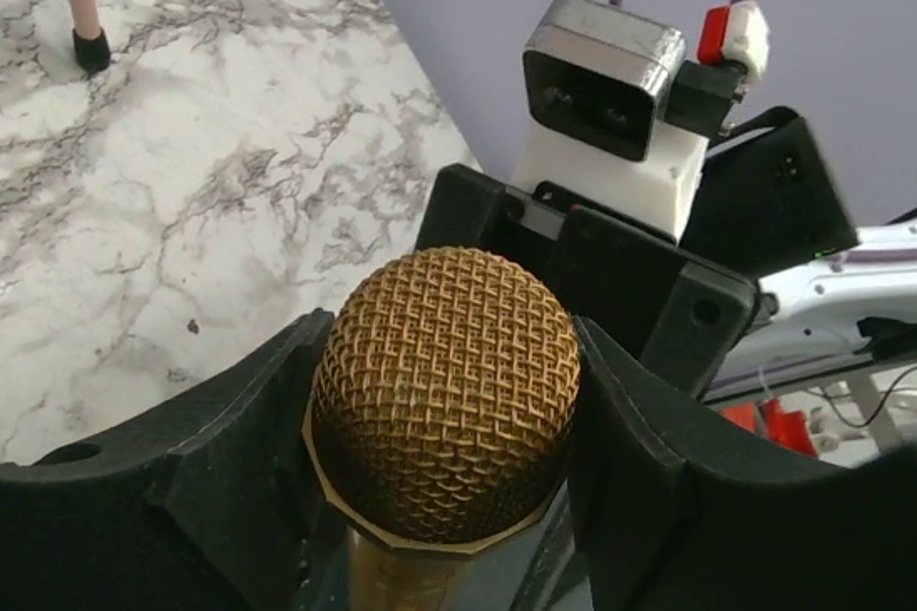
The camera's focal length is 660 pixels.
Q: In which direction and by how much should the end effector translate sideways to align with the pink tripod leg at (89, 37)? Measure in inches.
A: 8.8in to the left
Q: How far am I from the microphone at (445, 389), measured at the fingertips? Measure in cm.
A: Approximately 4.1cm
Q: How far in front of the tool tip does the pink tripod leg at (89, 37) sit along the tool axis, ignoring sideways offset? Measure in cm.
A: Approximately 26.5cm
